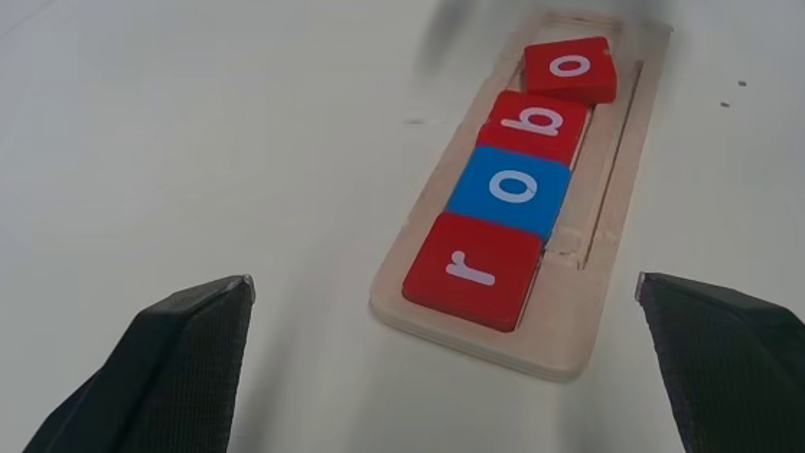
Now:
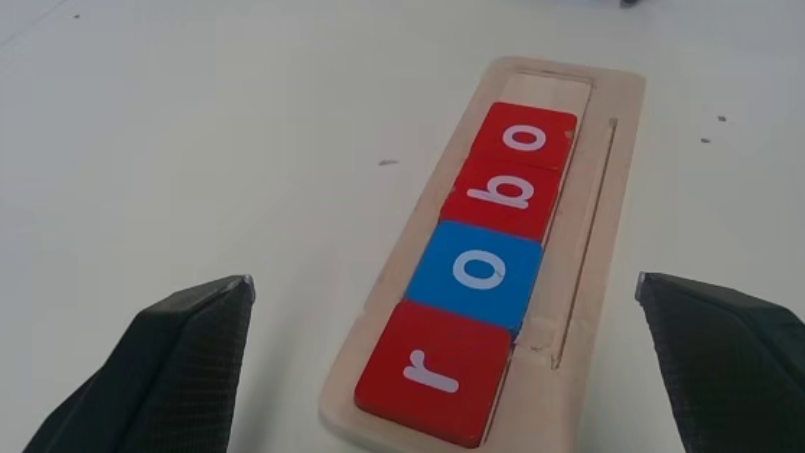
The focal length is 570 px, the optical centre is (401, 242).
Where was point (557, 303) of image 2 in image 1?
[583, 218]
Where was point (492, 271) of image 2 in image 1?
[525, 188]
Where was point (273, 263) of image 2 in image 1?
[322, 183]
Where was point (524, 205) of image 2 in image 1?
[554, 133]
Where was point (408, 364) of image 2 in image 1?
[450, 262]
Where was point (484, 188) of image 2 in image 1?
[516, 118]
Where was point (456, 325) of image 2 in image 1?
[493, 231]
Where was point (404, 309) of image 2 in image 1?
[446, 218]
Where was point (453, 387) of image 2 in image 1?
[490, 281]
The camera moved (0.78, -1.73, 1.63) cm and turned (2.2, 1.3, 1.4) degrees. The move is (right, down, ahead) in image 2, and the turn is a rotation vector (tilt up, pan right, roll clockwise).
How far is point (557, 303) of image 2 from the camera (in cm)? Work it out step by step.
Match in image 1: (583, 218)
Lens distortion: small
Without the rotation = (583, 218) rotated by (-2.2, -1.3, -1.4) degrees = (568, 236)
Disparity in y = 236 - 303 = -67 px
Pixels from centre = 236 - 242 = -6 px
Depth = (focal length * move down - pixels from centre * move ahead) / disparity = (570 * (-1.73) - (-6) * 1.63) / (-67) = (-986.1 - (-9.78)) / (-67) = -976.32 / (-67) = 14.6 cm
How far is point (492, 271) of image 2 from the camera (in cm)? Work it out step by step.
Match in image 1: (525, 188)
Lens distortion: small
Without the rotation = (525, 188) rotated by (-2.2, -1.3, -1.4) degrees = (510, 207)
Disparity in y = 207 - 271 = -64 px
Pixels from centre = 207 - 242 = -35 px
Depth = (focal length * move down - pixels from centre * move ahead) / disparity = (570 * (-1.73) - (-35) * 1.63) / (-64) = (-986.1 - (-57.05)) / (-64) = -929.05 / (-64) = 14.5 cm
